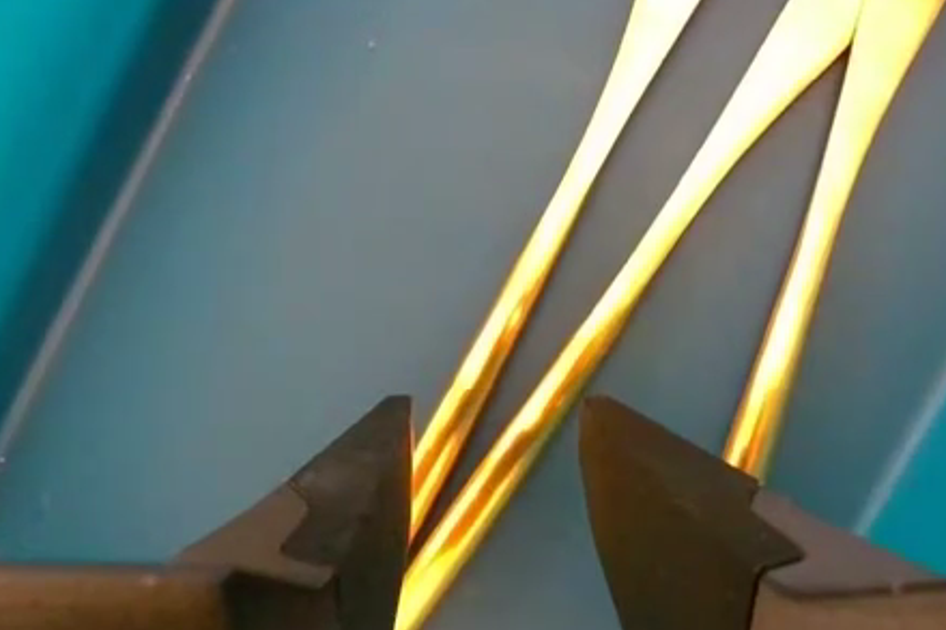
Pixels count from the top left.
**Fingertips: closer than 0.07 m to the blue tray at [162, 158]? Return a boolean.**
false

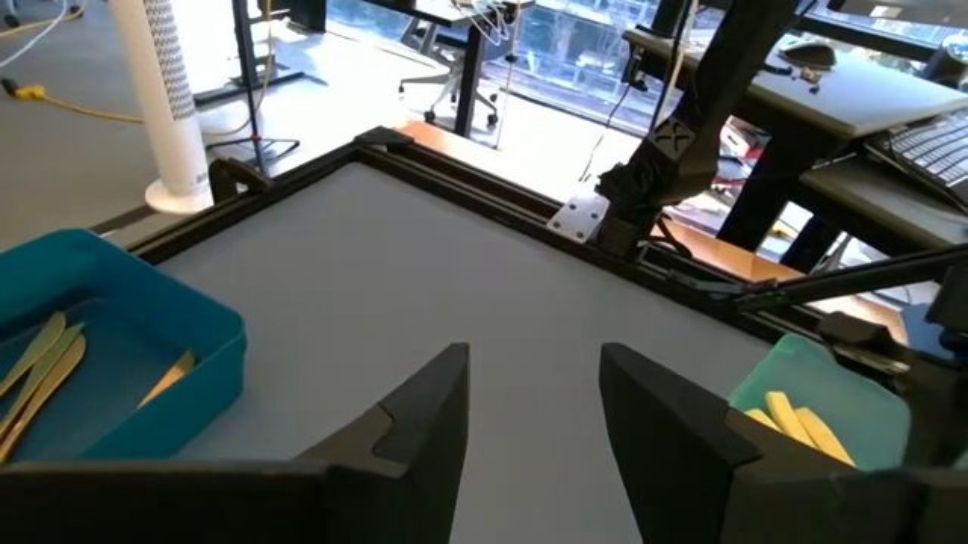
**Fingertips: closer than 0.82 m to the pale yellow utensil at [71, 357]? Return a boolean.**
true

